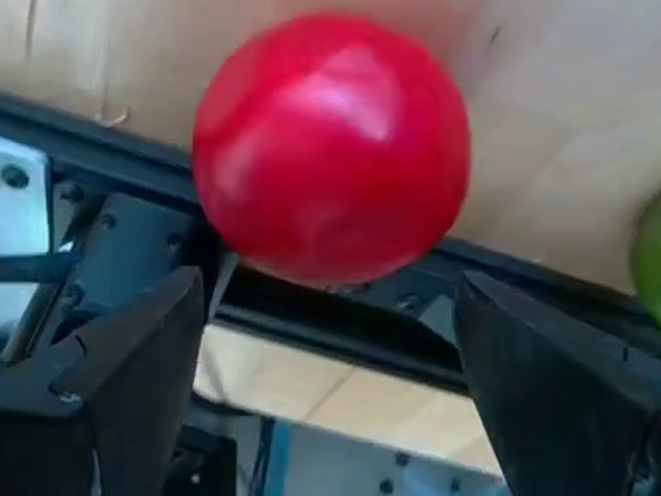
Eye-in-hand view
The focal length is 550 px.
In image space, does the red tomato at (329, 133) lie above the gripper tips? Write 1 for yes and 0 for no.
1
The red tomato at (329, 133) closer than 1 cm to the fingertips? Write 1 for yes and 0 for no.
0
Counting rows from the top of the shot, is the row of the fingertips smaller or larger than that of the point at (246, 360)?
smaller
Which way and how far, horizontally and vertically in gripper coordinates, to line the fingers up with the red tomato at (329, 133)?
0.2 cm right and 2.9 cm up
